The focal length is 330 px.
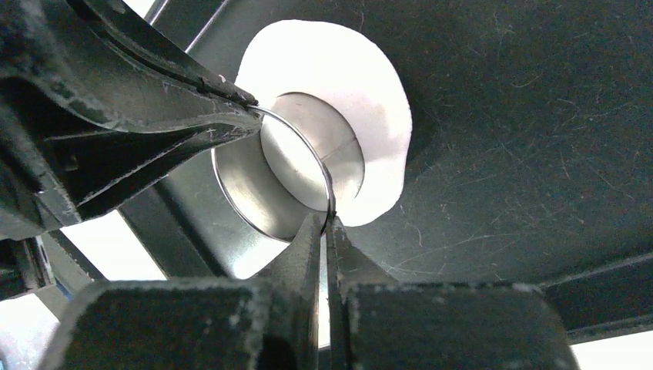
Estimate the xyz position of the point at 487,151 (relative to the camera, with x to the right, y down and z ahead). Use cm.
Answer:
(7.2, -1.6, 15.0)

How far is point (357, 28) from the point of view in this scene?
156mm

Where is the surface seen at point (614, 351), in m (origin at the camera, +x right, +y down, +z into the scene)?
(0.136, 0.079, 0.157)

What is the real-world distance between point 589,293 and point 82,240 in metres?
0.400

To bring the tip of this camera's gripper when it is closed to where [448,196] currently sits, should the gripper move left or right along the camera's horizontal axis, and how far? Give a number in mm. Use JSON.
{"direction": "right", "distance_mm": 60}

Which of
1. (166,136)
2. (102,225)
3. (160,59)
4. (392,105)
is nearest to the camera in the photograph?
(160,59)

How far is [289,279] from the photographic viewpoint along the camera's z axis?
0.265 feet

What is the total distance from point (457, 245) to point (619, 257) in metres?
0.066

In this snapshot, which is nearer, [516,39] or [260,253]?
[516,39]

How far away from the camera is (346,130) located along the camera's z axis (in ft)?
0.485

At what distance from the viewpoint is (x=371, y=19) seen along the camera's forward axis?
0.152 metres

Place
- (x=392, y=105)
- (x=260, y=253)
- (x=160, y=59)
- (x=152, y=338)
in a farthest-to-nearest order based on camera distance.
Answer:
(x=260, y=253), (x=392, y=105), (x=160, y=59), (x=152, y=338)

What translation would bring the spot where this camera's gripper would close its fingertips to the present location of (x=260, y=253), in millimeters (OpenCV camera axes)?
(-47, 30, 80)

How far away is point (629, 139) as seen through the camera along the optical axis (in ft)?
0.421

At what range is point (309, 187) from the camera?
169mm

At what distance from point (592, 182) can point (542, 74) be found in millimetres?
50

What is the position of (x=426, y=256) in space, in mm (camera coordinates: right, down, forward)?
(53, 38, 179)

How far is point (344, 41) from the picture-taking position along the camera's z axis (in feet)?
0.435

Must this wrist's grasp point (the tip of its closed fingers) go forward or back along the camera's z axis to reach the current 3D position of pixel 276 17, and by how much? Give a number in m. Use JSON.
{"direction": "forward", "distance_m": 0.021}

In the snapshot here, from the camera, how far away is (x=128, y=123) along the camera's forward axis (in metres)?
0.070

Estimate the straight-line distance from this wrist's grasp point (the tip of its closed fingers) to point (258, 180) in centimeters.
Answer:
4.9

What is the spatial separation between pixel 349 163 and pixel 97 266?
1.026ft

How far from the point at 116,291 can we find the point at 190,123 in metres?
0.074

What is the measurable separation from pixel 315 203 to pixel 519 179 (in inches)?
3.80

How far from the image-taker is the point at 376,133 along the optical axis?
0.143m

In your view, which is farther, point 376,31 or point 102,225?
point 102,225

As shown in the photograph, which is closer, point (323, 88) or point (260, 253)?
point (323, 88)
